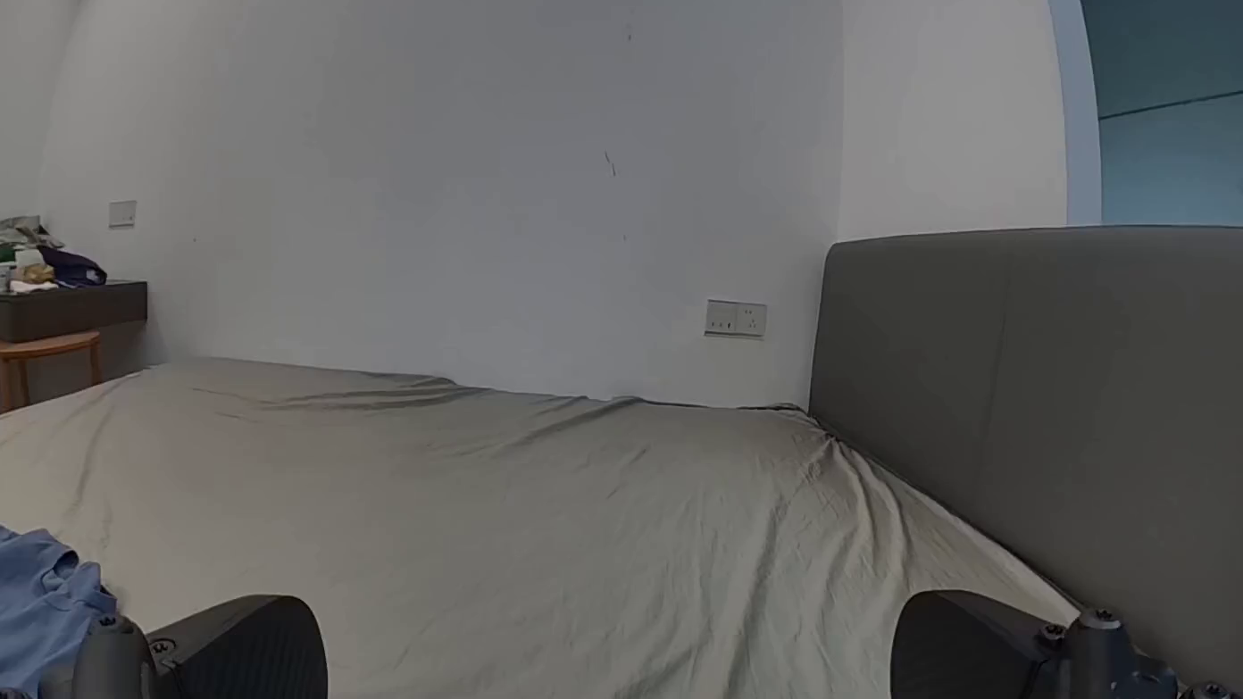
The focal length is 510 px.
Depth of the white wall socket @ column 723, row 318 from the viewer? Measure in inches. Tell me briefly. Maybe 55.7 inches.
